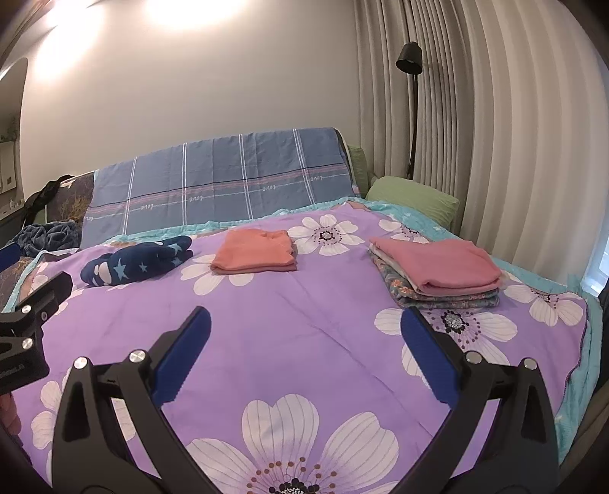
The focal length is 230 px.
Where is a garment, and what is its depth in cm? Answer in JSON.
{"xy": [248, 249], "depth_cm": 55.7}
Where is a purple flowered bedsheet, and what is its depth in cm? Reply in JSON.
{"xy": [305, 385], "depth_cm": 24.3}
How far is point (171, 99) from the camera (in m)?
1.020
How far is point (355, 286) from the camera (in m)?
0.418
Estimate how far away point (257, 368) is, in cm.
26.7
